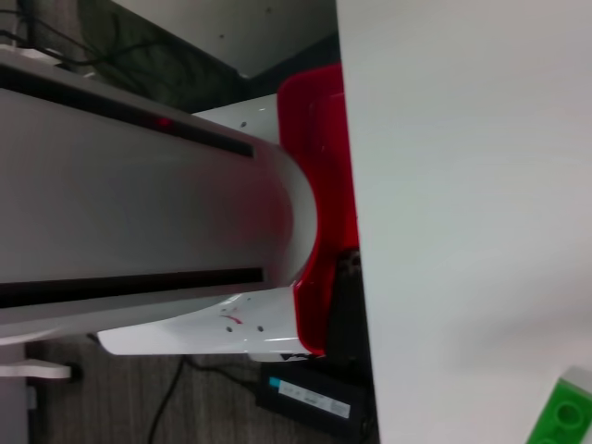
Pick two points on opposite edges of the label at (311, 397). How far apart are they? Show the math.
True span ≈ 14.4 cm
Edge pixels: (279, 386), (349, 412)
Apparent span = √((349 − 279)² + (412 − 386)²) = 75 px
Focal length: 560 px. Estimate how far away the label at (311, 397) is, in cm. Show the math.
Depth = focal length × true span ÷ apparent span = 560 × 14.4 ÷ 75 = 107.5 cm
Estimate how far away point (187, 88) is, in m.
1.051
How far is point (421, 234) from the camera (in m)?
0.240
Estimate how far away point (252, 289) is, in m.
0.659
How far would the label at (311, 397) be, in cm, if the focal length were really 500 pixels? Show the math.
Depth = focal length × true span ÷ apparent span = 500 × 14.4 ÷ 75 = 96.0 cm
